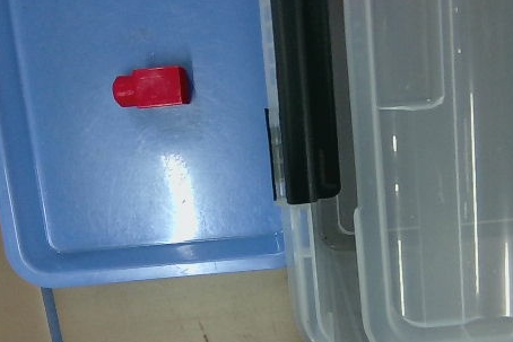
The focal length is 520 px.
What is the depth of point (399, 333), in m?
0.33
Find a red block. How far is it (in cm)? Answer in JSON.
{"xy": [153, 87], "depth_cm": 42.8}
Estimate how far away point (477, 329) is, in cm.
33.2
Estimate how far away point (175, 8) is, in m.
0.44
